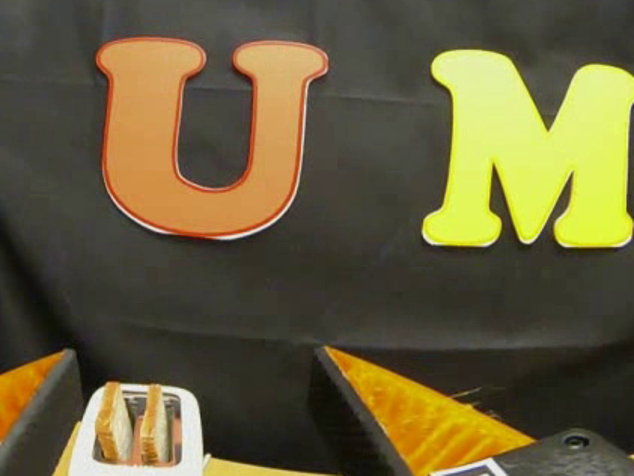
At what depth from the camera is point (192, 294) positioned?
0.650 meters

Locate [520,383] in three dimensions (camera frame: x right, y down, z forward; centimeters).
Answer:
(33.4, 27.1, 69.5)

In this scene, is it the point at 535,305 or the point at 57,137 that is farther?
the point at 535,305

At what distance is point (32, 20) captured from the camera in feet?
1.797

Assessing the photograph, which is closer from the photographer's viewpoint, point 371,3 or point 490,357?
point 371,3

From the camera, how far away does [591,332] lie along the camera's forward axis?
2.212 ft

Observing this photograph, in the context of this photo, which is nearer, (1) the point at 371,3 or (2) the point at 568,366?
(1) the point at 371,3

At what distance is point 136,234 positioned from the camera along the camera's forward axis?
0.628m

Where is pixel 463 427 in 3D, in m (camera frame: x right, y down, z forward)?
(0.039, 0.054, 0.109)

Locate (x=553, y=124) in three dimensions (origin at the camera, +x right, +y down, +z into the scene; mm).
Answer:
(355, -168, 627)

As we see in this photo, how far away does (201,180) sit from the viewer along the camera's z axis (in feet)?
2.062

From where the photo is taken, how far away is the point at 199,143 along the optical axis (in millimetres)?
619

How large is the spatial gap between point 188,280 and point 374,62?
426mm

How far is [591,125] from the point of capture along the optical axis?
62.3 centimetres

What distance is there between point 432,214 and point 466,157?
0.329 ft

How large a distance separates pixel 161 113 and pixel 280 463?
0.650 m

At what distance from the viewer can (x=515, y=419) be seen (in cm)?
71.4

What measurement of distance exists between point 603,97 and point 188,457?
752mm

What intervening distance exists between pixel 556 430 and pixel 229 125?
807mm

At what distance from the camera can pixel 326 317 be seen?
2.197 ft

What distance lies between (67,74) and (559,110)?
0.724 metres
